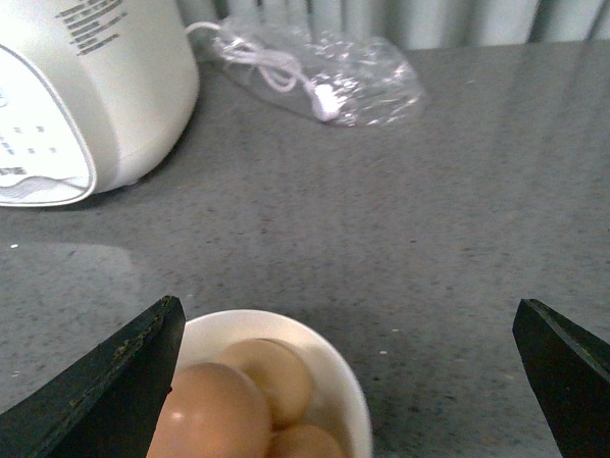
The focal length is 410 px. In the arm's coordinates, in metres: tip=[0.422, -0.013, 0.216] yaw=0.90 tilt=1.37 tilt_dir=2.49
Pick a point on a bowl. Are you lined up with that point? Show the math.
Bowl: pixel (340, 386)
Spot straight below the gripper: (351, 445)
Offset right in the picture: about -0.004 m
Offset up in the picture: about 0.025 m
Picture right, in the arm's axes = (cos(yaw), sin(yaw)) = (cos(0.90), sin(0.90)) = (0.622, 0.783)
Picture up, in the arm's axes = (-sin(yaw), cos(yaw)) = (-0.783, 0.622)
Move = offset right * picture right + offset up * picture up = -0.004 * (0.622, 0.783) + 0.025 * (-0.783, 0.622) = (-0.022, 0.012) m
New position = tip + move = (0.422, -0.013) + (-0.022, 0.012) = (0.400, -0.001) m
Distance to move = sqrt((-0.022)^2 + 0.012^2) = 0.025 m
Lined up (within 0.02 m)? 0.025 >= 0.02, so no
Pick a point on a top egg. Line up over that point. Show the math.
Top egg: pixel (212, 417)
Spot straight below the gripper: (351, 445)
Offset right in the picture: about -0.046 m
Offset up in the picture: about -0.003 m
Picture right, in the arm's axes = (cos(yaw), sin(yaw)) = (cos(0.90), sin(0.90)) = (0.622, 0.783)
Picture up, in the arm's axes = (-sin(yaw), cos(yaw)) = (-0.783, 0.622)
Move = offset right * picture right + offset up * picture up = -0.046 * (0.622, 0.783) + (-0.003) * (-0.783, 0.622) = (-0.026, -0.038) m
New position = tip + move = (0.422, -0.013) + (-0.026, -0.038) = (0.396, -0.051) m
Distance to move = sqrt((-0.026)^2 + (-0.038)^2) = 0.046 m
Lined up before the move (within 0.02 m)? 0.046 >= 0.02, so no
